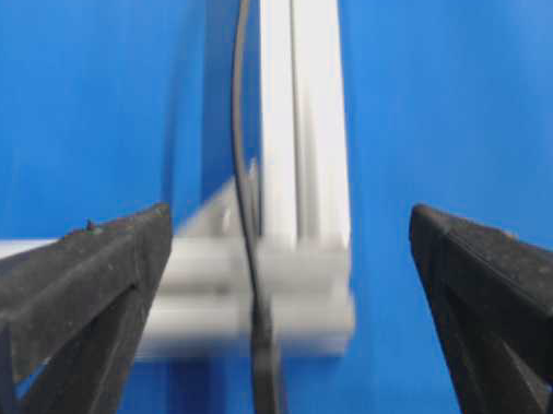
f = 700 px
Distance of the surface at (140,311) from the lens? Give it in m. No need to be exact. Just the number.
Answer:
0.14
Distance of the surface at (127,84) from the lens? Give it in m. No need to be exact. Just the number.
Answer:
0.28
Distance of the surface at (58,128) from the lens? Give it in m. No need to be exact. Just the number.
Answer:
0.27
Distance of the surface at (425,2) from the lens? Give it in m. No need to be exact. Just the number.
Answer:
0.31
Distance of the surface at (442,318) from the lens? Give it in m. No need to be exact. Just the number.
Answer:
0.14
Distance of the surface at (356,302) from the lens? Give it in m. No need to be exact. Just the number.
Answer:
0.25
